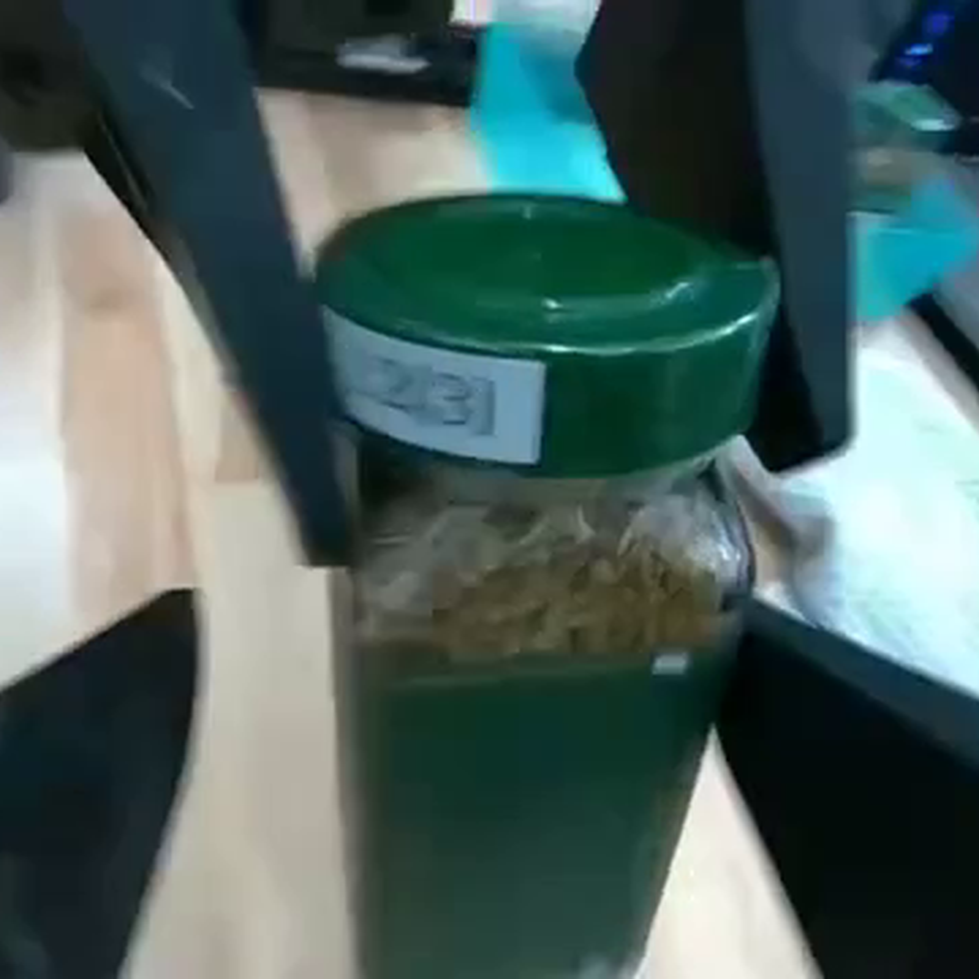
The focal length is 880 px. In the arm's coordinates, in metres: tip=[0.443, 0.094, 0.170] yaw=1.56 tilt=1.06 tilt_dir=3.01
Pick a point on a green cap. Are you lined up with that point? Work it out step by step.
Green cap: at (547, 327)
Where the gripper would land if it went straight down: (472, 634)
Offset right in the picture ≈ -0.007 m, ignoring height (the point only appears right of the landing spot because of the viewpoint)
Offset up in the picture ≈ 0.000 m
Picture right, in the arm's axes = (cos(yaw), sin(yaw)) = (cos(1.56), sin(1.56)) = (0.011, 1.000)
Picture up, in the arm's axes = (-sin(yaw), cos(yaw)) = (-1.000, 0.011)
Move = offset right × picture right + offset up × picture up = -0.007 × (0.011, 1.000) + 0.000 × (-1.000, 0.011) = (0.000, -0.007) m
Goal = tip + move = (0.443, 0.094) + (0.000, -0.007) = (0.443, 0.087) m
Length of the move = √(0.000² + (-0.007)²) = 0.007 m
Lined up (within 0.02 m)? 0.007 < 0.02, so yes
